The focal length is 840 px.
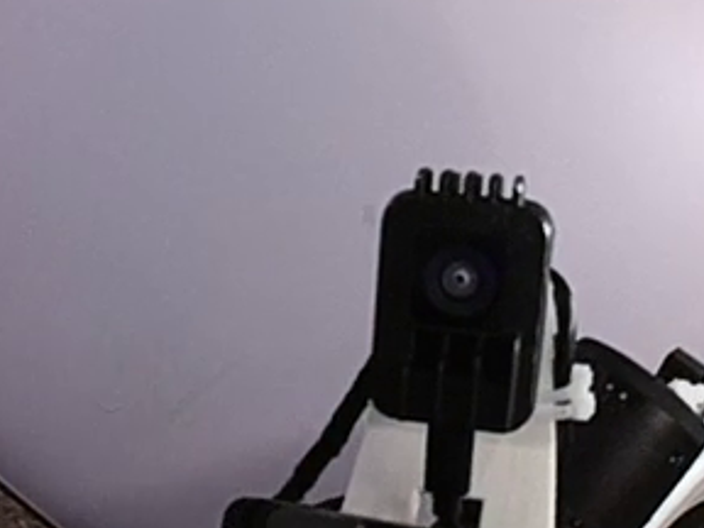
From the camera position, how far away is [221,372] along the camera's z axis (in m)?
0.75

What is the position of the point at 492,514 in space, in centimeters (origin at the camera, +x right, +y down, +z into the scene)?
(3.2, 5.8, 18.5)

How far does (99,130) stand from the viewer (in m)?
0.75

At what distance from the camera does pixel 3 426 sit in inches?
30.56

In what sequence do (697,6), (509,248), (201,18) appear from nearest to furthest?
(509,248) → (697,6) → (201,18)

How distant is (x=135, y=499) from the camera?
0.76 m

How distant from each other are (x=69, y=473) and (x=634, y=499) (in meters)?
0.65

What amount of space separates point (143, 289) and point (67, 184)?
0.407 feet

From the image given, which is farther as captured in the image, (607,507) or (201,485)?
(201,485)

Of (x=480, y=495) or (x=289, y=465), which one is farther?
(x=289, y=465)

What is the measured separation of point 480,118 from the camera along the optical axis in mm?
707

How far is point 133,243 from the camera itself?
0.75 metres

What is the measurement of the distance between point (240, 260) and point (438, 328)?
575 millimetres

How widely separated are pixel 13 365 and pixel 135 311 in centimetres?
14.5

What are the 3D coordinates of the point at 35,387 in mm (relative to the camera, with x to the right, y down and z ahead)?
(-306, 122, 771)

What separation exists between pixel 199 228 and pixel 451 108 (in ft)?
0.81

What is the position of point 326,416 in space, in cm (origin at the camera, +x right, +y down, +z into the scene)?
(-2.3, 13.5, 73.8)

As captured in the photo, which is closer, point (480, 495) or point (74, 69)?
point (480, 495)

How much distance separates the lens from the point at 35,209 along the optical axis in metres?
0.76

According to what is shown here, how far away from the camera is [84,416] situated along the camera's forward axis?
2.510 feet

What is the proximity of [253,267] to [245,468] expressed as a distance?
0.18m

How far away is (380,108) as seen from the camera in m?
0.72

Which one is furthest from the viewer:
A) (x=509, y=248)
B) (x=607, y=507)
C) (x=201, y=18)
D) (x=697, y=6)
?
(x=201, y=18)
